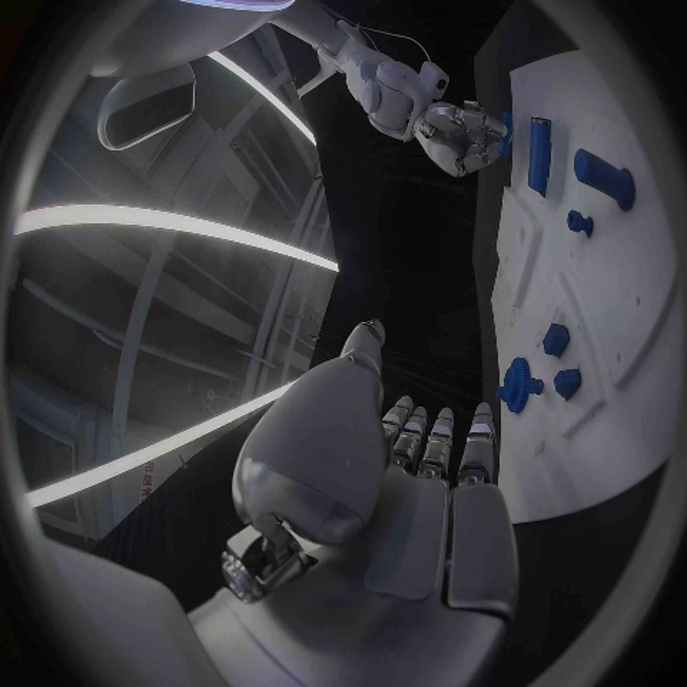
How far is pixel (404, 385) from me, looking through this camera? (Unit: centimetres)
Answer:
105.6 cm
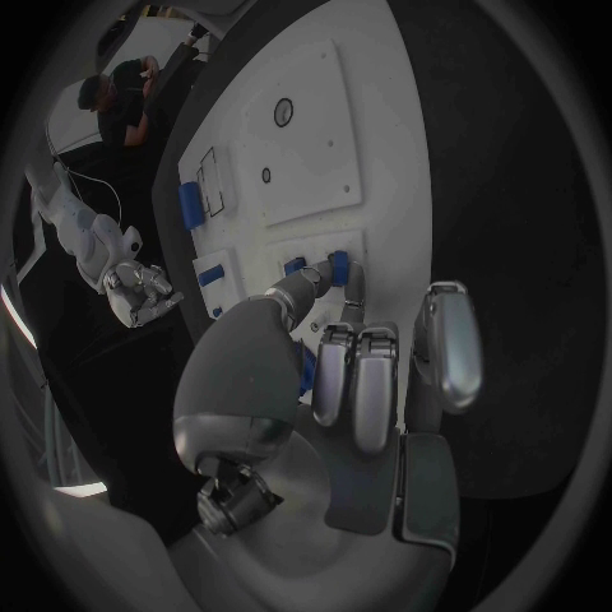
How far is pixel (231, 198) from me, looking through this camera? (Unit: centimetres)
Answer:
18.6 cm
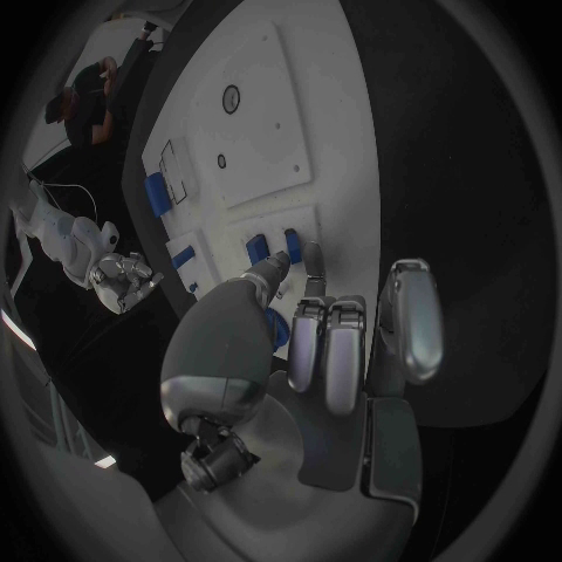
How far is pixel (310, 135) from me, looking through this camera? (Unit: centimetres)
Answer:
9.9 cm
